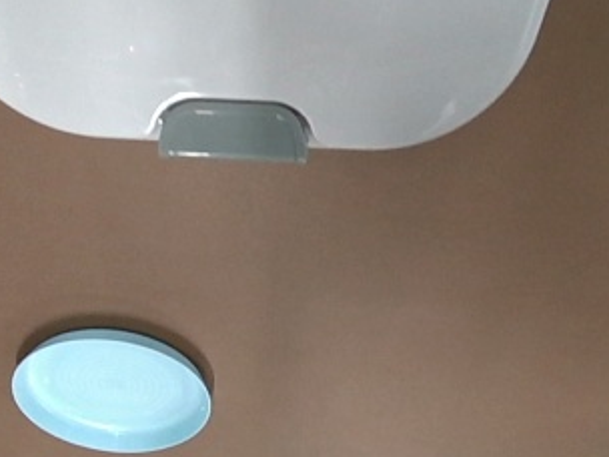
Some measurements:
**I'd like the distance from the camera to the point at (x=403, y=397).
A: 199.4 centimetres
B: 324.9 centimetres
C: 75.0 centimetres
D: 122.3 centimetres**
C

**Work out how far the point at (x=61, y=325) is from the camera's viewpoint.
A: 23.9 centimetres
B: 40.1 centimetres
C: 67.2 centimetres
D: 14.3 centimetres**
C

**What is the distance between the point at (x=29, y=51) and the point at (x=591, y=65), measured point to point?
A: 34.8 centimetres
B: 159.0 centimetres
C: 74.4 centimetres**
A

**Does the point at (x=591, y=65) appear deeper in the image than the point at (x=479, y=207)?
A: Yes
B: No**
B

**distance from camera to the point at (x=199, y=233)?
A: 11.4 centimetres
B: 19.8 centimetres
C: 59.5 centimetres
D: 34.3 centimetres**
C

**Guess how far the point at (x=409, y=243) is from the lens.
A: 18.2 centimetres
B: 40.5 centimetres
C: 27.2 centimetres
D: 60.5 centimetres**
D

